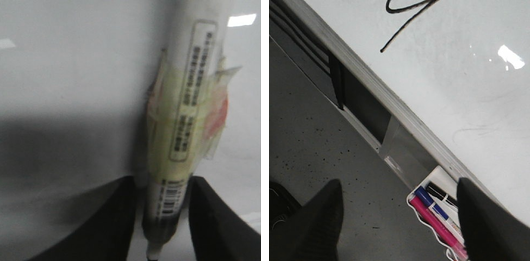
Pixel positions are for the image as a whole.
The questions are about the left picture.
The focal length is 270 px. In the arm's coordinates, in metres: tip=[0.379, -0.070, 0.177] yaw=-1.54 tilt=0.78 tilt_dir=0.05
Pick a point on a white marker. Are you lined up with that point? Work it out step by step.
White marker: at (188, 113)
Where the gripper would land if lowered vertically: (163, 195)
Error right in the picture ≈ 0.006 m
Error up in the picture ≈ 0.017 m
Picture right, in the arm's axes = (cos(yaw), sin(yaw)) = (cos(-1.54), sin(-1.54)) = (0.031, -1.000)
Picture up, in the arm's axes = (-sin(yaw), cos(yaw)) = (1.000, 0.031)
Move = error right × picture right + error up × picture up = 0.006 × (0.031, -1.000) + 0.017 × (1.000, 0.031) = (0.017, -0.005) m
New position = tip + move = (0.379, -0.070) + (0.017, -0.005) = (0.396, -0.075) m
Distance to move = √(0.017² + (-0.005)²) = 0.018 m
Lined up (within 0.02 m)? 0.018 < 0.02, so yes
